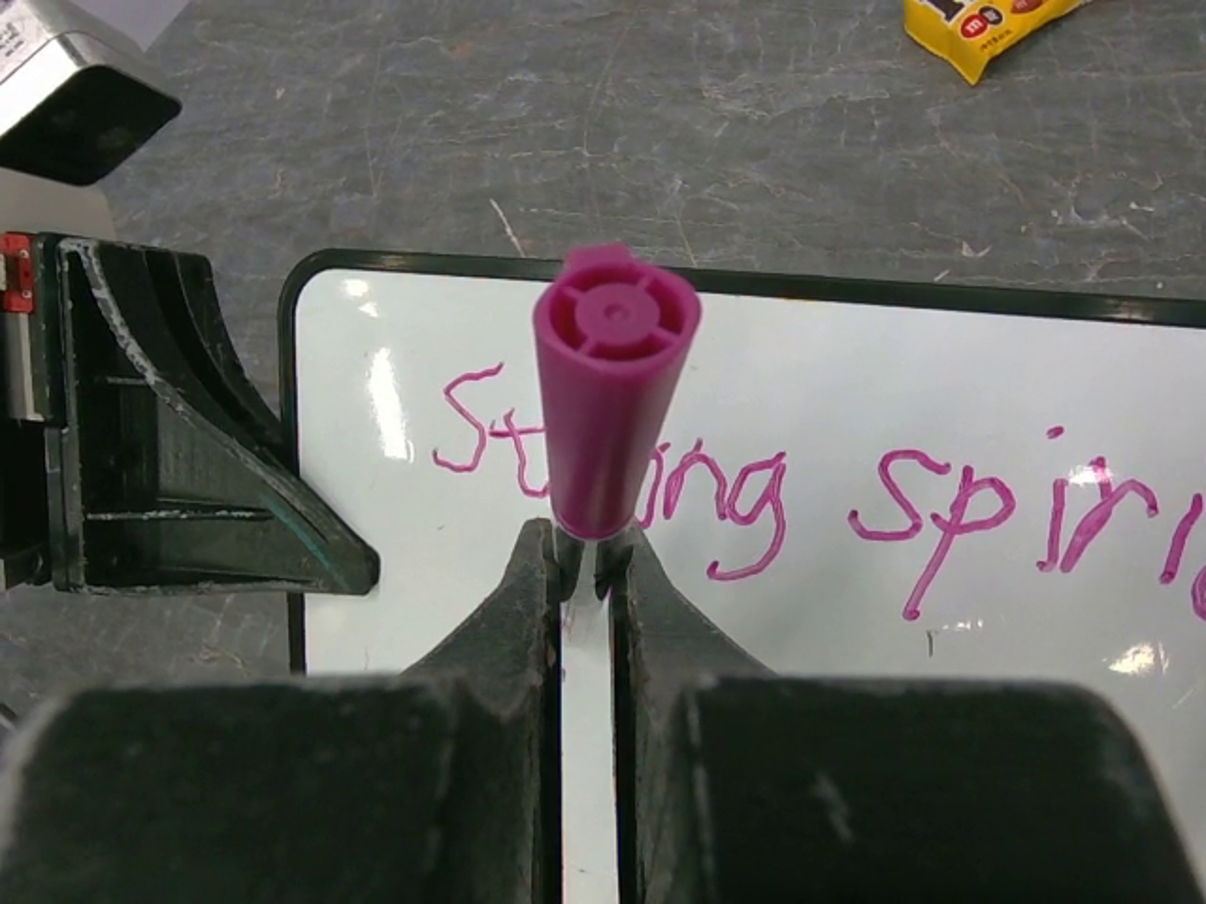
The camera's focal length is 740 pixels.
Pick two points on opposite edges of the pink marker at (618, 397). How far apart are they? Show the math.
True size: about 1.3 cm
Opposite edges: (537, 370), (665, 414)
Size in the image = sqrt((665 - 537)^2 + (414 - 370)^2) = 135 px
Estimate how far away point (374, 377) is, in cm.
21.4
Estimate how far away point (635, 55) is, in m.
0.43
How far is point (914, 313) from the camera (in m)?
0.17
